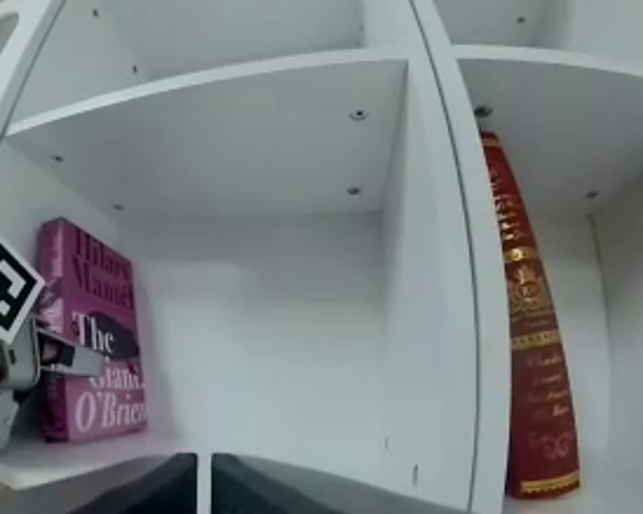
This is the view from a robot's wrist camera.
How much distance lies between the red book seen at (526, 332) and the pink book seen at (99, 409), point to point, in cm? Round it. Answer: 39
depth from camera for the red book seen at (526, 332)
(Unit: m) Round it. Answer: 0.24
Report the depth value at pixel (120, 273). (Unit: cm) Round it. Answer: 42
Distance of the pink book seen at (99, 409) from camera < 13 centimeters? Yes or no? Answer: No.
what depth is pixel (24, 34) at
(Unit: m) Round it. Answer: 0.30
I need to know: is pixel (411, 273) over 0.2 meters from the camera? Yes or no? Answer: Yes.
